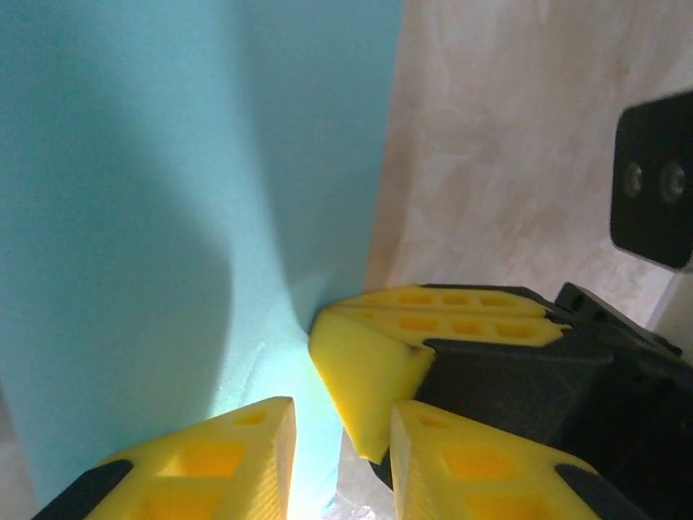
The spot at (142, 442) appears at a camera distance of 0.102 m.
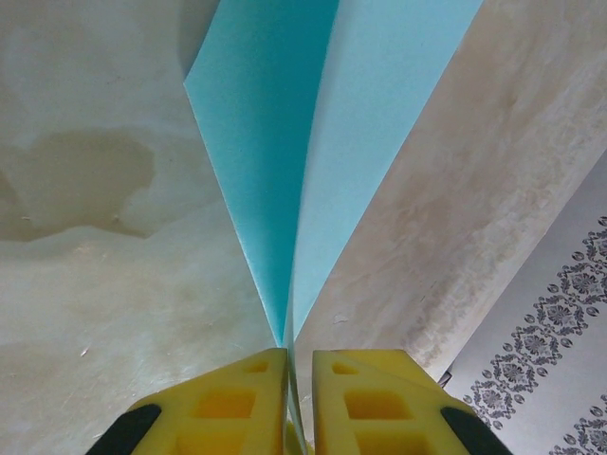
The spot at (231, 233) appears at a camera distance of 0.119 m.
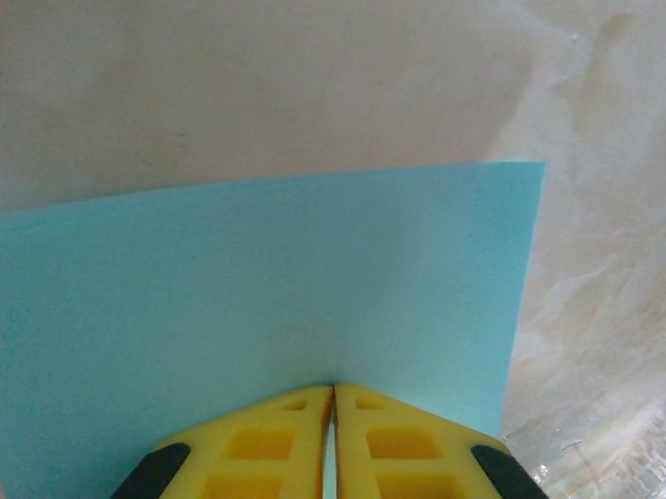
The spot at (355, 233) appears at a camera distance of 0.073 m.
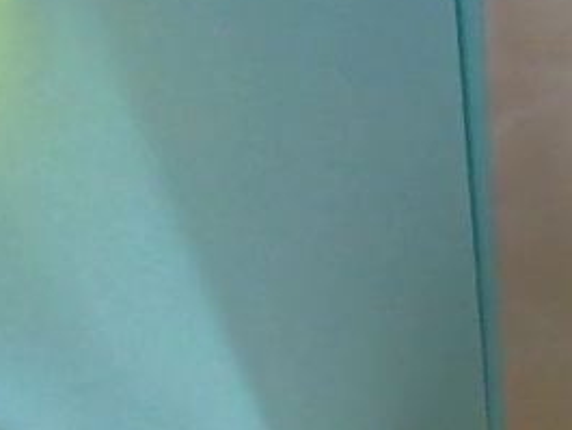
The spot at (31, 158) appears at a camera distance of 0.114 m.
